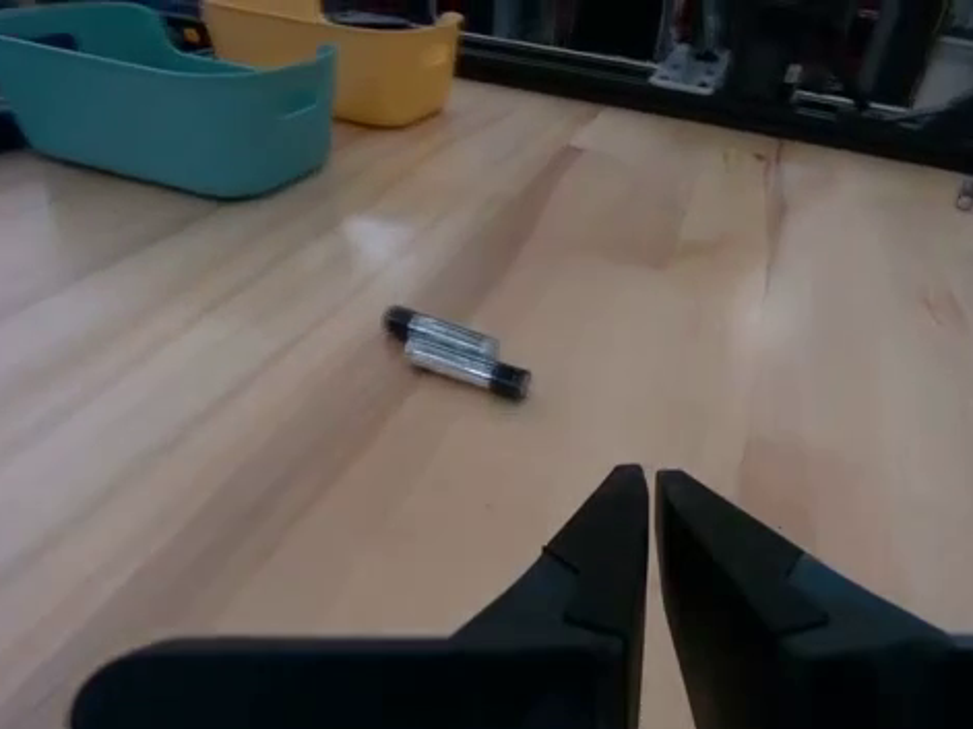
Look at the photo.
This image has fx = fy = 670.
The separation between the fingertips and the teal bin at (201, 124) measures 0.287 m.
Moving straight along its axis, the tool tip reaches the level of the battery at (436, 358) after 0.121 m.
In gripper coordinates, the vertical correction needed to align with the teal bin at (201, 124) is 0.061 m up.
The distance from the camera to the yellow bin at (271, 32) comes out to 0.401 m.
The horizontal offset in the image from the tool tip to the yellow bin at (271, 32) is 0.201 m left.
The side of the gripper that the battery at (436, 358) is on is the left.
